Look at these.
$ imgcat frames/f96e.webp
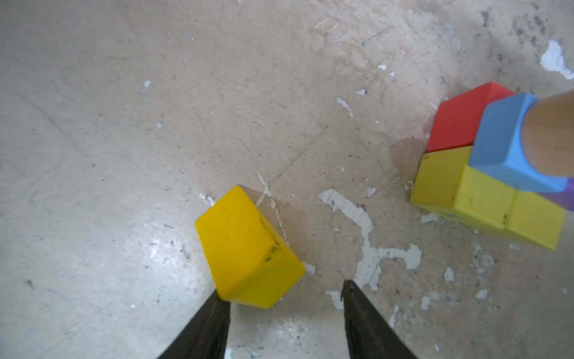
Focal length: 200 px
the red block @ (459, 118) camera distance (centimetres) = 10.6
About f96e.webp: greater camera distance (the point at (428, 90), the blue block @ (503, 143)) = point at (428, 90)
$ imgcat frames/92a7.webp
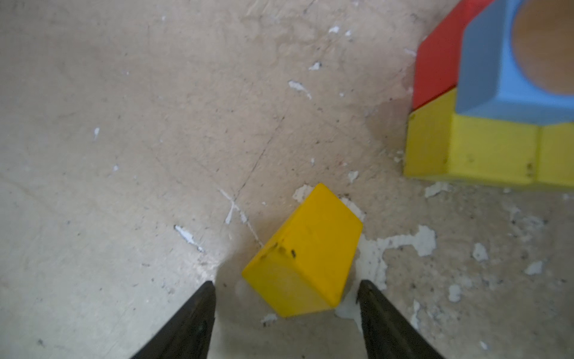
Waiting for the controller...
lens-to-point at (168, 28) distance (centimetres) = 10.3
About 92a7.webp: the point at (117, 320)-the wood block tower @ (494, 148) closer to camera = wood block tower @ (494, 148)
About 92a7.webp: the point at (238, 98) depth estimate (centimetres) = 10.2
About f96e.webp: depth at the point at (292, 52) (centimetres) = 11.3
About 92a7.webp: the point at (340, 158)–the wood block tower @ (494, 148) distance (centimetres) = 5.4
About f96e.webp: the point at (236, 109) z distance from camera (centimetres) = 10.8
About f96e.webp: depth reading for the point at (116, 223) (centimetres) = 9.9
